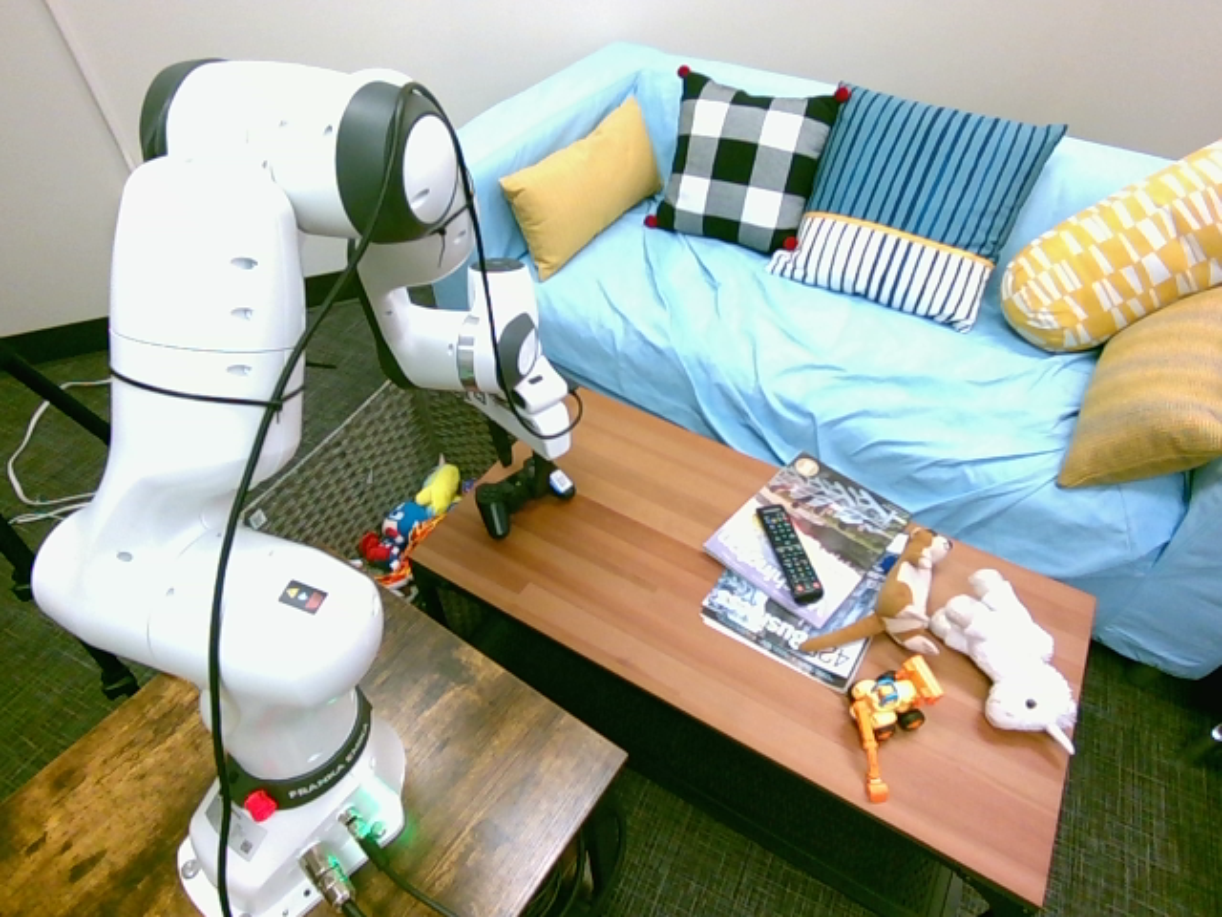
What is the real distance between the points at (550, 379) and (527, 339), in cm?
11.6
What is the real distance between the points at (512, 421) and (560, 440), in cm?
8.8
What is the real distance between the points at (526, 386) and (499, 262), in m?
0.16
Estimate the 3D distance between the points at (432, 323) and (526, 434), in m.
0.23
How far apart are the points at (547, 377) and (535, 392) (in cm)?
3.3
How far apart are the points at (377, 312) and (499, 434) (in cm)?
36.6
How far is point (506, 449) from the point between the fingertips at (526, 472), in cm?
4.7
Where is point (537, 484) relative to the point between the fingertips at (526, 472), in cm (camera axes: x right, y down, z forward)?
2.2, 1.6, -4.2
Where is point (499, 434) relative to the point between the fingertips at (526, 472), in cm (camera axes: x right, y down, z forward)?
-3.8, -5.8, -2.0
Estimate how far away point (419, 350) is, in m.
0.92
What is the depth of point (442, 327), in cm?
91.9
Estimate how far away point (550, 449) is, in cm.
105.5
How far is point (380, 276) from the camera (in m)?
0.77
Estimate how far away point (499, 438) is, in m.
1.18
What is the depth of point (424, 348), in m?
0.92
